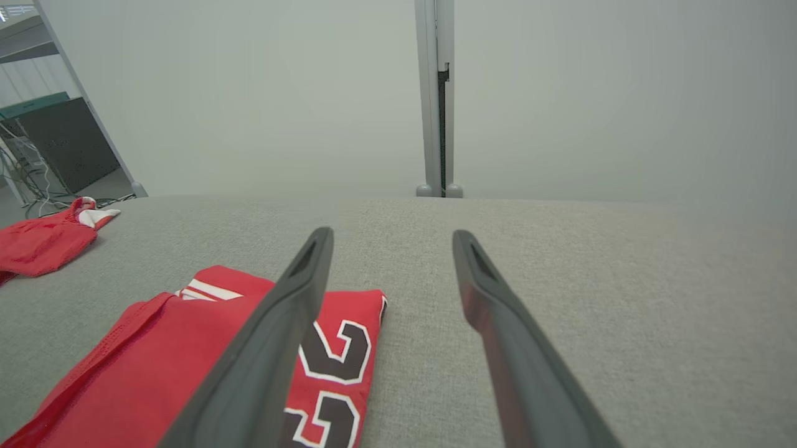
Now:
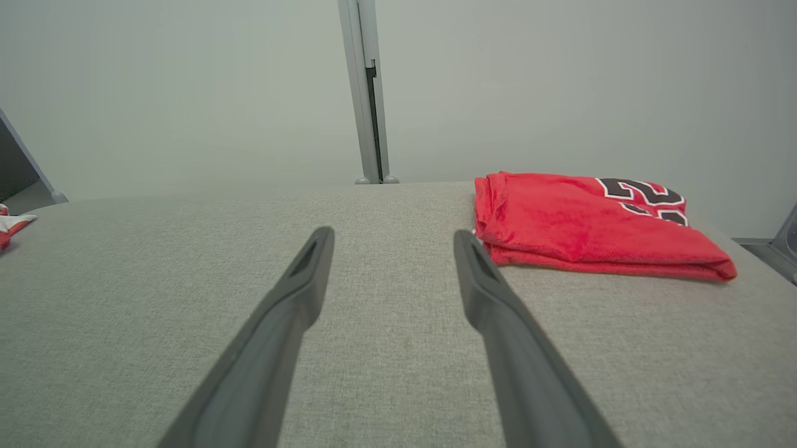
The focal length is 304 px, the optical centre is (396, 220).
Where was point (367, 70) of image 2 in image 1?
[439, 73]
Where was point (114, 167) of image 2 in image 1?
[188, 162]
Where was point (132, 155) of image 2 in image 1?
[205, 152]
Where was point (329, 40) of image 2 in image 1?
[402, 43]
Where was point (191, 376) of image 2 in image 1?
hidden
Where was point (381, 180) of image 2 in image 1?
[443, 188]
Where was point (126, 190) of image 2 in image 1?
[198, 185]
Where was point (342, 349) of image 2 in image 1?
[436, 406]
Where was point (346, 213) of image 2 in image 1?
[422, 233]
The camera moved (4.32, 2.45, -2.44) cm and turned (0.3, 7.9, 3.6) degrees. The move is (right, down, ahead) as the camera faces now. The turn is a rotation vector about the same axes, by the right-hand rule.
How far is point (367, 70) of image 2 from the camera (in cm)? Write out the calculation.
Match in image 1: (439, 73)
Lens distortion: small
Without the rotation = (439, 73) rotated by (-0.3, -7.9, -3.6) degrees = (388, 75)
Disparity in x = 388 - 367 = 21 px
Pixels from centre = 388 - 396 = -8 px
Depth = (focal length * move right - pixels from centre * move ahead) / disparity = (304 * 4.32 - (-8) * (-2.44)) / 21 = (1313.28 - 19.52) / 21 = 1293.76 / 21 = 61.6 cm
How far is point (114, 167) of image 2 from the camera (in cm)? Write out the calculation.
Match in image 1: (188, 162)
Lens distortion: too large to triangulate
Estimated depth: about 80.3 cm
